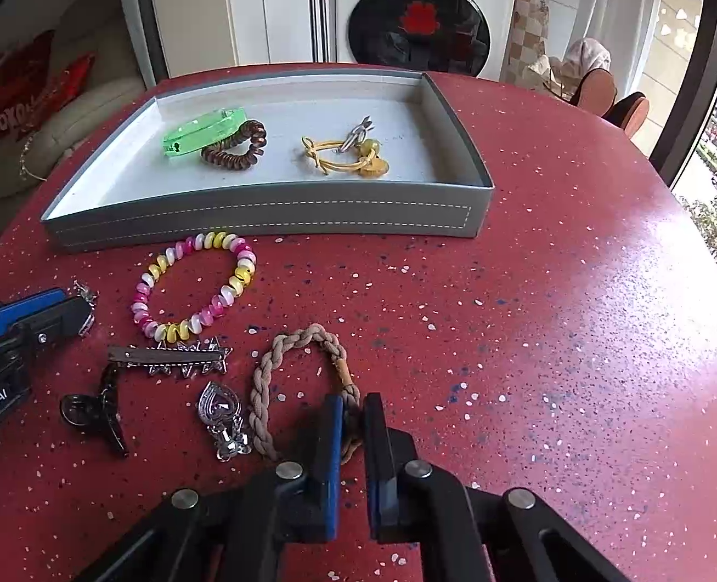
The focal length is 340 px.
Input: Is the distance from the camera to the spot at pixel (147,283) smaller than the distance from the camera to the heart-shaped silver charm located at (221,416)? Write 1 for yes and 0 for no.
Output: 0
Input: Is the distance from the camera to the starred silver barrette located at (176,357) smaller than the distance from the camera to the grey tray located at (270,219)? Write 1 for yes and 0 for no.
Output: 1
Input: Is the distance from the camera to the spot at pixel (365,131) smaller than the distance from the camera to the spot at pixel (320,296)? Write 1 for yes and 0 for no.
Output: 0
